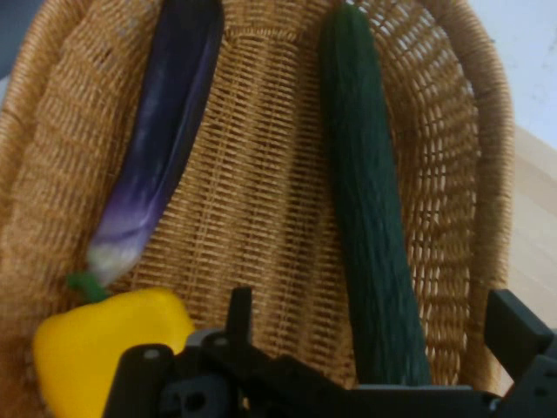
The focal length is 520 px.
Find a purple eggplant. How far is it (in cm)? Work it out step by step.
Location: (161, 139)
Endpoints: (132, 135), (190, 152)
Apparent size = sqrt((190 - 132)^2 + (152 - 135)^2) = 60 px
Actual size ≈ 3.5 cm
Depth = focal length * actual size / apparent size = 520 * 3.5 / 60 = 30.3 cm
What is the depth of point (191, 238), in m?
0.323
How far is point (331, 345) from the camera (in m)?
0.317
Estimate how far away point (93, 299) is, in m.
0.262
